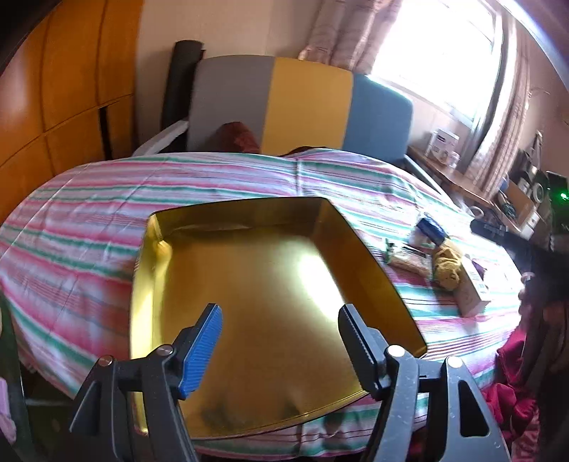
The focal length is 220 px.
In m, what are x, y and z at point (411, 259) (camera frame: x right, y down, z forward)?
(0.216, 0.020, 0.314)

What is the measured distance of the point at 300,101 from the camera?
820mm

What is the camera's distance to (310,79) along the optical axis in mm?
765

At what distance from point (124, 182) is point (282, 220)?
38.8 cm

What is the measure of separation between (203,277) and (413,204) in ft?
1.803

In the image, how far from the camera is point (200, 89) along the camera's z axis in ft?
2.540

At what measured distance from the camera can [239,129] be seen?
85.2 centimetres

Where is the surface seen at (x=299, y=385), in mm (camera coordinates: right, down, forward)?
(19, 138, 189)

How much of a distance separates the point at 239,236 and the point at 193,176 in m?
0.221

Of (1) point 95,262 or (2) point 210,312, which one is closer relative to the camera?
(2) point 210,312

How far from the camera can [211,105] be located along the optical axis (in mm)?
820

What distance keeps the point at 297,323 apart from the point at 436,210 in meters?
0.595

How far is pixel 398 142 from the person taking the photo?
0.910 metres

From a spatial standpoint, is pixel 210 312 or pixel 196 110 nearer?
pixel 210 312

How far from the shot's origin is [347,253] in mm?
300

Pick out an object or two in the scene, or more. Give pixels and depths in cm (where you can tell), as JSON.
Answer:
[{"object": "flat snack packet", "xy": [405, 261], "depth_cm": 31.4}, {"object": "white carton", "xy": [472, 287]}, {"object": "blue packet", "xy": [430, 227], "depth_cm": 34.9}, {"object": "cluttered desk", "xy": [462, 177]}, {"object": "yellow plush toy", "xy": [446, 266], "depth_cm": 29.9}, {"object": "open gold tin", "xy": [370, 270], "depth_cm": 25.8}]

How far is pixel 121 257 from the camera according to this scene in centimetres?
26.2

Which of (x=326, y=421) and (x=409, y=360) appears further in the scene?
(x=326, y=421)
